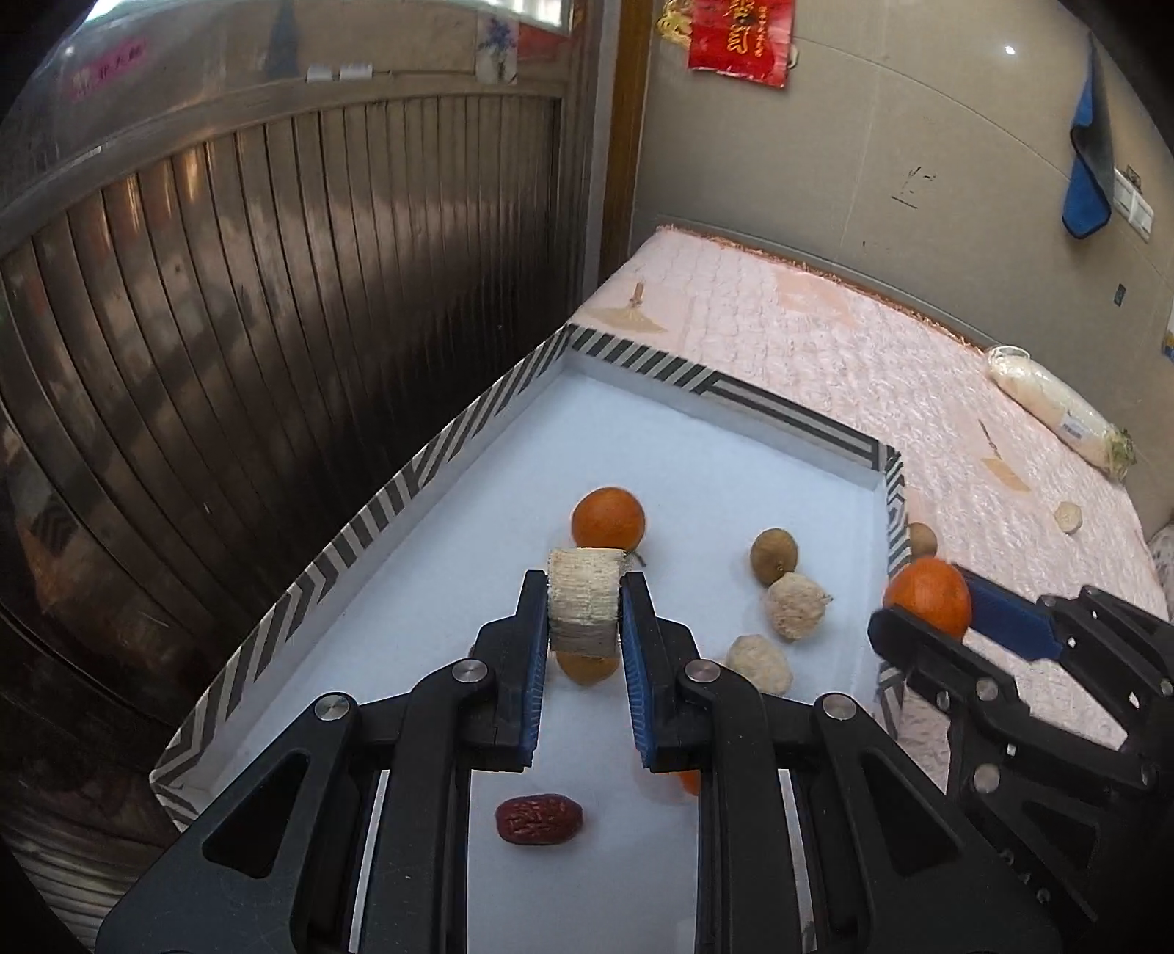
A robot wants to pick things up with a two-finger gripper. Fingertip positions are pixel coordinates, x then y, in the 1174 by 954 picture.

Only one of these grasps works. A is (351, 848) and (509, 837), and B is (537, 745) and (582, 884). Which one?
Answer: B

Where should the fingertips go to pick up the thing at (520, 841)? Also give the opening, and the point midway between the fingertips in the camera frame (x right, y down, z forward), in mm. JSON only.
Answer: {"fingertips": [[528, 767], [554, 873]], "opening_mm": 42, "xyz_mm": [-14, 115, 120]}

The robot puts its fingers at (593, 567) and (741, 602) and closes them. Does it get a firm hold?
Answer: No

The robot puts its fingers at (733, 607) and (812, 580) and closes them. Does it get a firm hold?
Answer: Yes

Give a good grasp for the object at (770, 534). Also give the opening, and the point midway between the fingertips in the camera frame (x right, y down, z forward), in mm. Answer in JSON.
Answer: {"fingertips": [[714, 585], [843, 613]], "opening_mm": 67, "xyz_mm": [91, 54, 184]}

